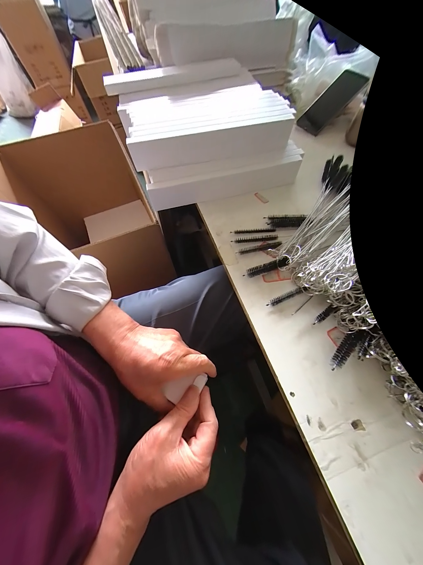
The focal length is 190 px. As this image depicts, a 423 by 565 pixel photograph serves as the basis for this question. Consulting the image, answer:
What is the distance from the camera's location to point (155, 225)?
0.491 metres

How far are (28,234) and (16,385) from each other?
0.178 meters

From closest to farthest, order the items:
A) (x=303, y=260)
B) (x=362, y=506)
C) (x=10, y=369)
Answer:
(x=10, y=369)
(x=362, y=506)
(x=303, y=260)

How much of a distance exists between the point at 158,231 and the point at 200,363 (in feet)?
1.220

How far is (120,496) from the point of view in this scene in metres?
0.190

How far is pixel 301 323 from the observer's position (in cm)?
28.4

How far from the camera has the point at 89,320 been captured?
0.251m

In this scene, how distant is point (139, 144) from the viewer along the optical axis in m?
0.347

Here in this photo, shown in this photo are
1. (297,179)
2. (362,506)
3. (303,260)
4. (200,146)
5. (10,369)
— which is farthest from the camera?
(297,179)

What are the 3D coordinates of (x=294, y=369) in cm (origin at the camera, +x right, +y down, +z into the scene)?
(11.0, 11.6, 25.7)

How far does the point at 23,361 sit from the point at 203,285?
25.3 cm

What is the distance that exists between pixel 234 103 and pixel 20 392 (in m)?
0.628

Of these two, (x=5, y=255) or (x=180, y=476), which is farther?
(x=5, y=255)

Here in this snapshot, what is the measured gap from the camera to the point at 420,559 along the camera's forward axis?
178 millimetres

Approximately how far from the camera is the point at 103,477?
0.195 m

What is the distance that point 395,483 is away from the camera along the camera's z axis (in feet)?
0.658

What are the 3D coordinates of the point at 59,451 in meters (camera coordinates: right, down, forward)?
(-0.133, 0.147, 0.169)

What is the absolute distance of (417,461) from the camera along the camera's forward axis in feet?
0.682

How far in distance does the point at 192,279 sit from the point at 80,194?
908 mm

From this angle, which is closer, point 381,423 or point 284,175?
point 381,423

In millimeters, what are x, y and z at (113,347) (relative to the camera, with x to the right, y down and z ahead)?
(-125, 83, 246)

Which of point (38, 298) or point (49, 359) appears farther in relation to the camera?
point (38, 298)

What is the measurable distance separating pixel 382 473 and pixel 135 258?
1.962 feet
